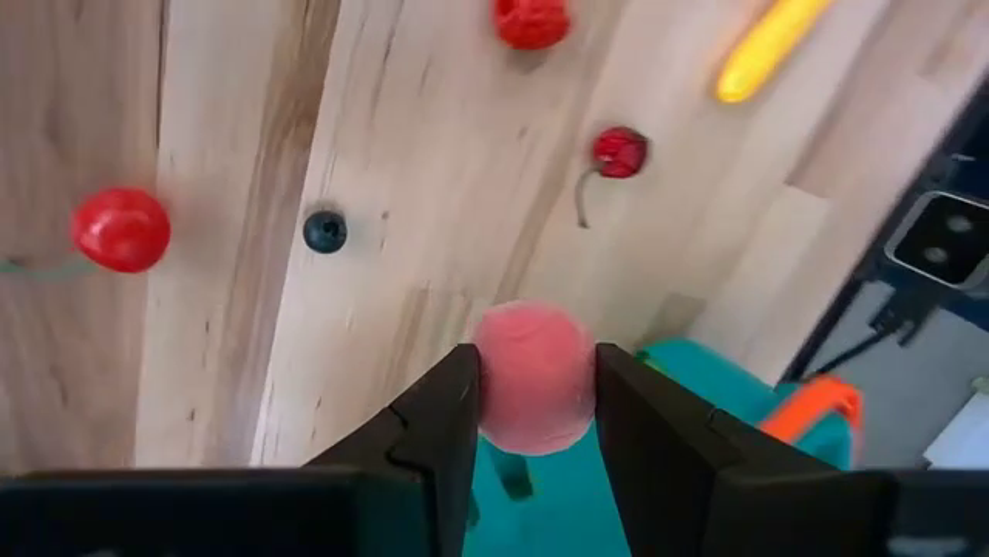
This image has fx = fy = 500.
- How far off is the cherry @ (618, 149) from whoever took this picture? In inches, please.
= 8
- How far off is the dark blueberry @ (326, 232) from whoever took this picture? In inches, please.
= 7
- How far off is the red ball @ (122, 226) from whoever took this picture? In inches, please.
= 6
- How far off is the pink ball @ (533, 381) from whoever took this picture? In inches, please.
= 4
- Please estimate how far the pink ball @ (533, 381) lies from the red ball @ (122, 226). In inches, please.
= 5
